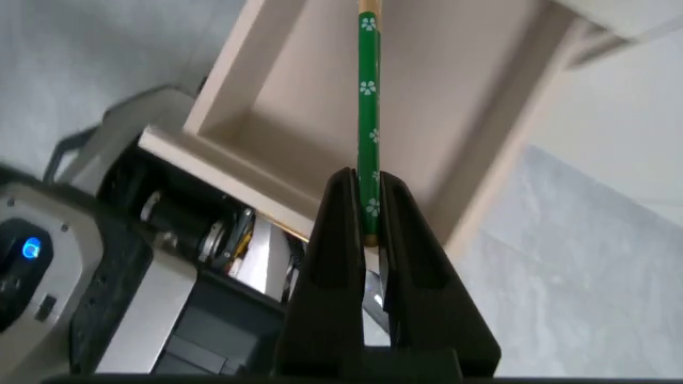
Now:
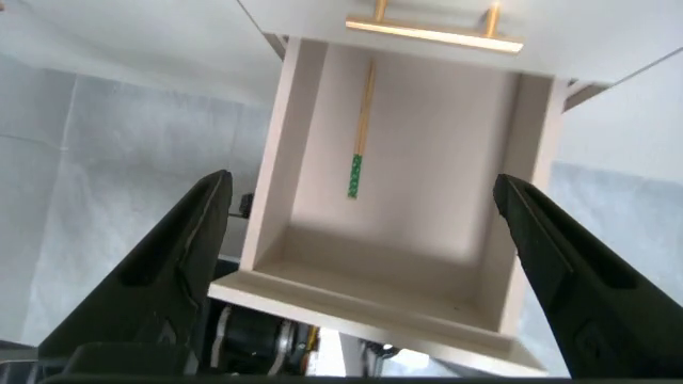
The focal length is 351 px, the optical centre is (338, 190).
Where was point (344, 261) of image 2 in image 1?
[298, 166]
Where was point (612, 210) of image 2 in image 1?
[556, 202]
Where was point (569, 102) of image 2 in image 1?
[576, 57]
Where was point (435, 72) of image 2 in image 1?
out of view
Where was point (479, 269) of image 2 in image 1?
[430, 209]
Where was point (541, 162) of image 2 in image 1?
[530, 108]
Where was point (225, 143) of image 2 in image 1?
[199, 20]
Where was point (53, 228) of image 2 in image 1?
out of view
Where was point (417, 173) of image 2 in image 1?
[400, 97]
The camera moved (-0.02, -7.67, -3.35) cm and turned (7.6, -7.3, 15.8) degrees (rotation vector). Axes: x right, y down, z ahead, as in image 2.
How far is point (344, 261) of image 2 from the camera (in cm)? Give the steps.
Match in image 1: (298, 166)
Lens distortion: small
Without the rotation = (298, 166) rotated by (-7.6, 7.3, -15.8) degrees = (344, 218)
Disparity in y = 218 - 261 = -43 px
Pixels from centre = 218 - 190 = 28 px
Depth = (focal length · move down - pixels from centre · move ahead) / disparity = (351 · (-7.67) - 28 · (-3.35)) / (-43) = (-2692.17 - (-93.8)) / (-43) = -2598.37 / (-43) = 60.4 cm
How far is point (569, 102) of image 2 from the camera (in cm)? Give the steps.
Match in image 1: (576, 57)
Lens distortion: small
Without the rotation = (576, 57) rotated by (-7.6, 7.3, -15.8) degrees = (589, 31)
Disparity in y = 31 - 102 = -71 px
Pixels from centre = 31 - 190 = -159 px
Depth = (focal length · move down - pixels from centre · move ahead) / disparity = (351 · (-7.67) - (-159) · (-3.35)) / (-71) = (-2692.17 - 532.65) / (-71) = -3224.82 / (-71) = 45.4 cm
